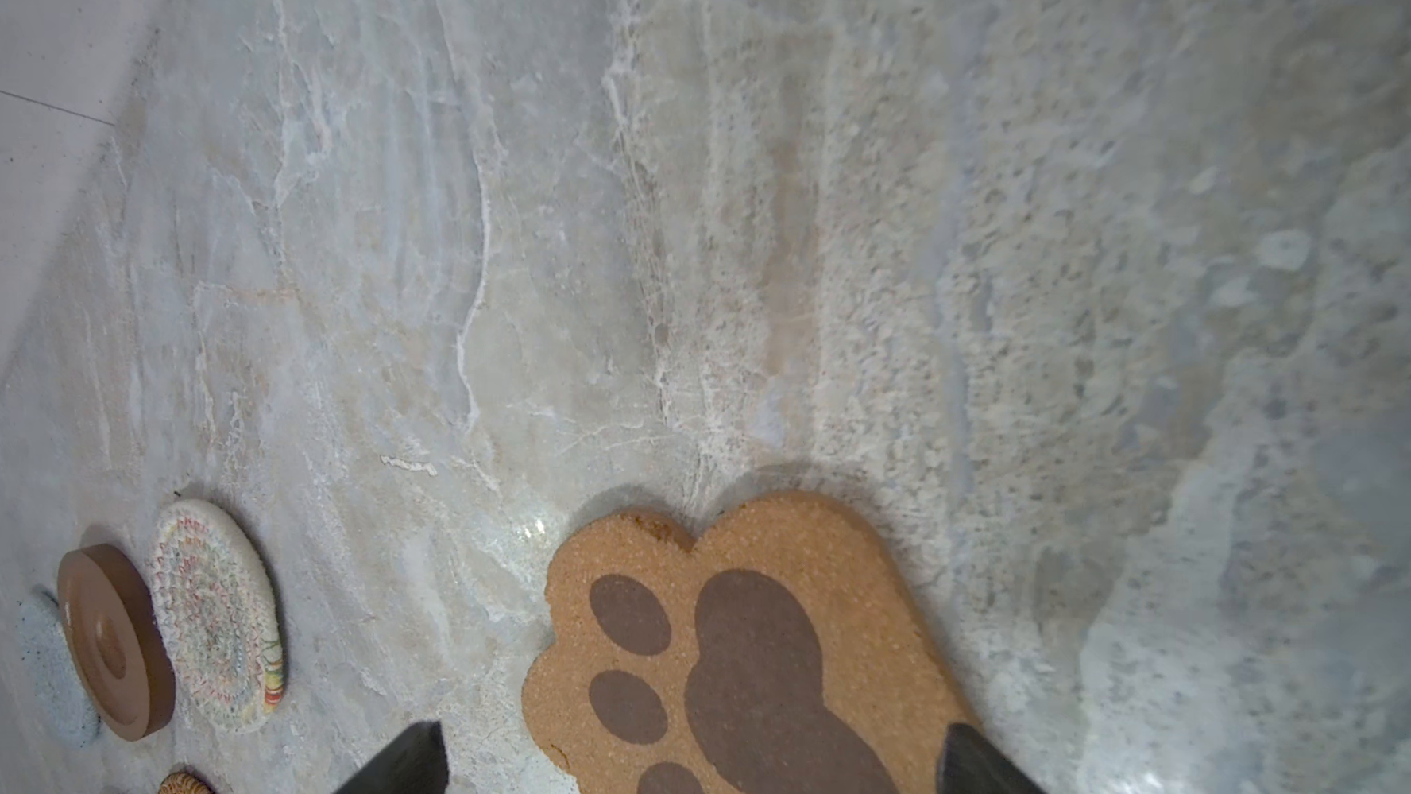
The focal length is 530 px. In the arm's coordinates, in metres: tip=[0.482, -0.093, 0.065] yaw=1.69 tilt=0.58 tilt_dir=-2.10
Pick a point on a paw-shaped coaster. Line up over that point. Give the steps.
Paw-shaped coaster: pixel (744, 702)
Spot straight below the gripper: (746, 654)
Gap right in the image ≈ 0.000 m
Gap up in the image ≈ -0.012 m
Image right, in the arm's axes = (cos(yaw), sin(yaw)) = (cos(1.69), sin(1.69)) = (-0.119, 0.993)
Image up, in the arm's axes = (-sin(yaw), cos(yaw)) = (-0.993, -0.119)
Move = gap right · image right + gap up · image up = 0.000 · (-0.119, 0.993) + (-0.012) · (-0.993, -0.119) = (0.012, 0.001) m
Target = tip + move = (0.482, -0.093) + (0.012, 0.001) = (0.494, -0.092) m
Length of the move = √(0.012² + 0.001²) = 0.012 m
Lined up to begin with (within 0.02 m)? 0.012 < 0.02, so yes
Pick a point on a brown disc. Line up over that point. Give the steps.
Brown disc: pixel (120, 660)
Spot straight below the gripper: (746, 654)
Gap right in the image ≈ -0.389 m
Gap up in the image ≈ -0.092 m
Image right, in the arm's axes = (cos(yaw), sin(yaw)) = (cos(1.69), sin(1.69)) = (-0.119, 0.993)
Image up, in the arm's axes = (-sin(yaw), cos(yaw)) = (-0.993, -0.119)
Move = gap right · image right + gap up · image up = -0.389 · (-0.119, 0.993) + (-0.092) · (-0.993, -0.119) = (0.138, -0.375) m
Target = tip + move = (0.482, -0.093) + (0.138, -0.375) = (0.620, -0.468) m
Length of the move = √(0.138² + (-0.375)²) = 0.400 m
Lined up to begin with (within 0.02 m)? 0.400 ≥ 0.02, so no
